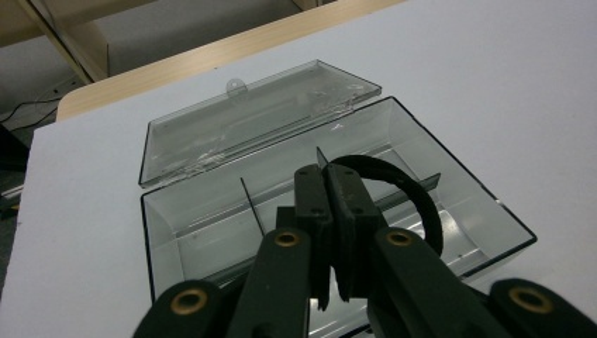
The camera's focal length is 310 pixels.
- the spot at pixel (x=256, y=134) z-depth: 21.4 centimeters
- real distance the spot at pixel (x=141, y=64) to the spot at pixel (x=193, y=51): 151.5 centimeters
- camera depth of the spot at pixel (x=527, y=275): 18.2 centimeters
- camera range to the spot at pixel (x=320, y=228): 7.6 centimeters
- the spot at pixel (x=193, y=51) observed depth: 41.0 centimeters
